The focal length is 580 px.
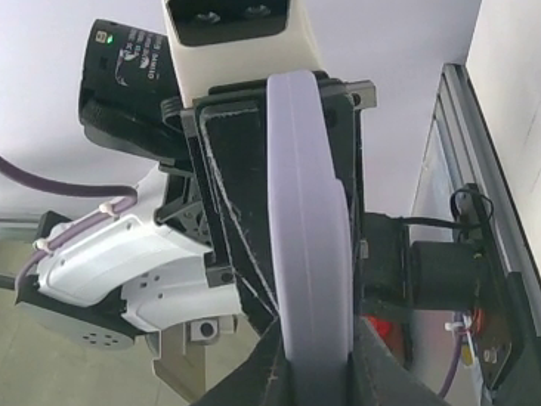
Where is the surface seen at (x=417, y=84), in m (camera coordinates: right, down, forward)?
(0.190, -0.151, 0.743)

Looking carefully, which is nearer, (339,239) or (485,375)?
(339,239)

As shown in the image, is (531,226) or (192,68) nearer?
(192,68)

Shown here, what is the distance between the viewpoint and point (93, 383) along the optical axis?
2856mm

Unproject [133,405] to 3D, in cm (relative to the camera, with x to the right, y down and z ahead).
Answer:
(-65.5, 97.5, 275.8)

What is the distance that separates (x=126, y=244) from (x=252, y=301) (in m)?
0.193

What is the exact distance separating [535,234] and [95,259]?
0.328 metres

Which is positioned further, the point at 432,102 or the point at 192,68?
the point at 432,102

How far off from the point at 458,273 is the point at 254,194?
310mm

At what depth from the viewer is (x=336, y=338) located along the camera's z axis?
10.6 cm

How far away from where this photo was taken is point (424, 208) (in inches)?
30.93

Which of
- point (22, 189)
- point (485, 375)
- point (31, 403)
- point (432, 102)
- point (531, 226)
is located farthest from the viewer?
point (31, 403)

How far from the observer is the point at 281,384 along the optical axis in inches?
3.77

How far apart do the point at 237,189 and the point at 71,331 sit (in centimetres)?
35.3

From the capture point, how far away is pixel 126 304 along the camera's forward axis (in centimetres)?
51.7

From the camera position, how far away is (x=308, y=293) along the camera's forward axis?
10.3 centimetres

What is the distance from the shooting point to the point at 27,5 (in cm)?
67.8

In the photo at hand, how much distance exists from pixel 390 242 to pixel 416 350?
347 mm

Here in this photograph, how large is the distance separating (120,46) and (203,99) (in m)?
0.085

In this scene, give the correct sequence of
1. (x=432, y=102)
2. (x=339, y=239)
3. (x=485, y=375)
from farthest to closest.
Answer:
1. (x=432, y=102)
2. (x=485, y=375)
3. (x=339, y=239)

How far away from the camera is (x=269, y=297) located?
0.242m

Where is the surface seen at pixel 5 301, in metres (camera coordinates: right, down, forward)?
(-1.443, 0.549, 3.253)

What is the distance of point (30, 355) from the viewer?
9.862 feet
